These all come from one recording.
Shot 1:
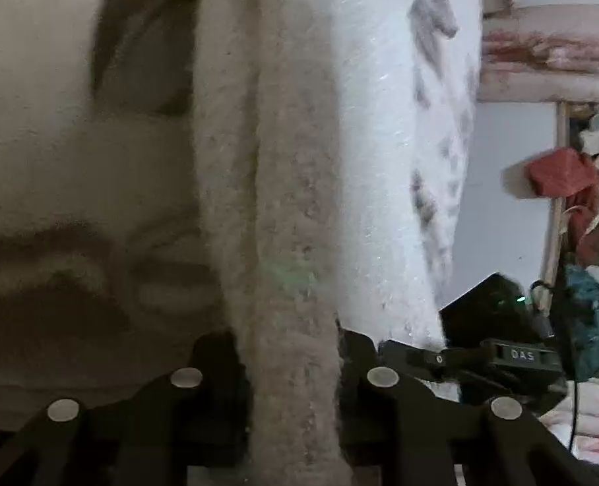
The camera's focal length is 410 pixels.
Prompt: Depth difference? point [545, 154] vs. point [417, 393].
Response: 4.1 feet

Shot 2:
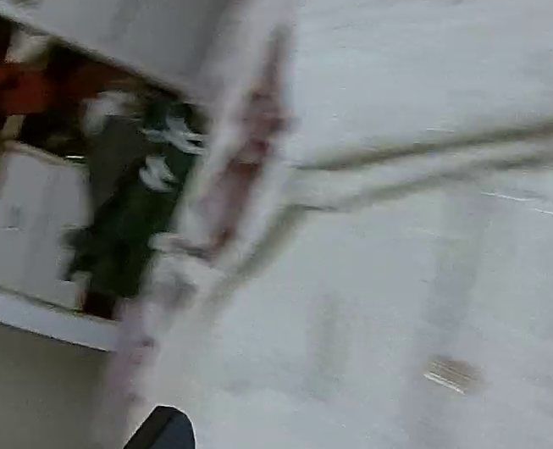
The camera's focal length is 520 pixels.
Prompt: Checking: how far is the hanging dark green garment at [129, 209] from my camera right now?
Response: 2.6 feet

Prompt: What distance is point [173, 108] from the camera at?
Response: 2.7 feet

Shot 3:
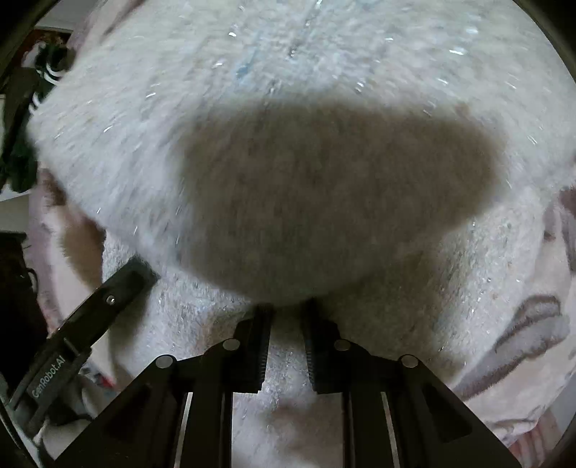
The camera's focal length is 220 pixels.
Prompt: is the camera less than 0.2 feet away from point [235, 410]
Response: No

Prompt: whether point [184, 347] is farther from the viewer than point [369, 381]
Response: Yes

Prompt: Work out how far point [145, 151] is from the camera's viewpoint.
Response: 0.2 feet

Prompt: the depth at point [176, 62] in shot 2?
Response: 5.0 feet

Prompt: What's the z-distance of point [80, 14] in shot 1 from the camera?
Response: 0.5 feet

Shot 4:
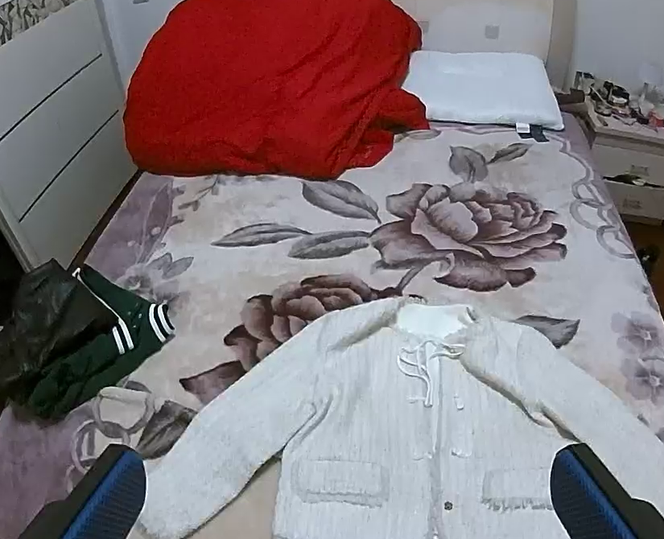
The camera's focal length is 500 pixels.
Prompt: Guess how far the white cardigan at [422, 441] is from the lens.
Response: 2.4 feet

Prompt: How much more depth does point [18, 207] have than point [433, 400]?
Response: 1.9 feet

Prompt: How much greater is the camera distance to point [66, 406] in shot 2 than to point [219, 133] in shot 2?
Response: 3.5 feet

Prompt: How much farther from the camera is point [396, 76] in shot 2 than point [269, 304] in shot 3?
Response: 0.7 feet

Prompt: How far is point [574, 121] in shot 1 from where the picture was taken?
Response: 4.4 feet

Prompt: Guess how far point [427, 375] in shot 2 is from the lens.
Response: 0.7 feet

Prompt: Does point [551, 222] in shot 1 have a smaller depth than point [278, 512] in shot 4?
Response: No

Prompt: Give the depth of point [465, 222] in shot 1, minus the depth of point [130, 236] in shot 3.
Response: 4.8 feet

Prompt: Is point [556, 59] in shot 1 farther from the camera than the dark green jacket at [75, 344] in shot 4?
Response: Yes

